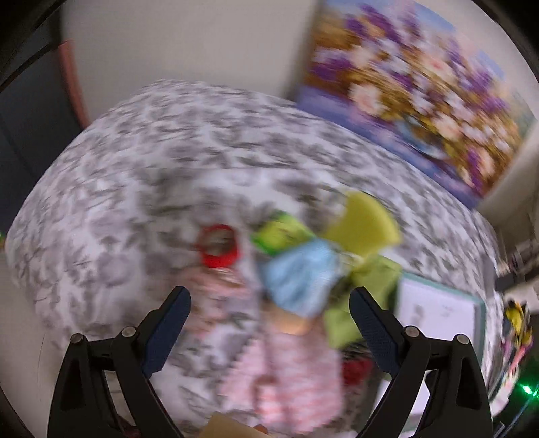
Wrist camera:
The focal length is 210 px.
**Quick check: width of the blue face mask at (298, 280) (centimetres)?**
8.2 centimetres

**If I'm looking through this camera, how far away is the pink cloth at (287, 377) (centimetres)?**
17.4 centimetres

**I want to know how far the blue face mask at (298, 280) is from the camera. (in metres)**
0.196 metres

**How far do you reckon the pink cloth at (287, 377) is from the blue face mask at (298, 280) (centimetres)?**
10.6 centimetres

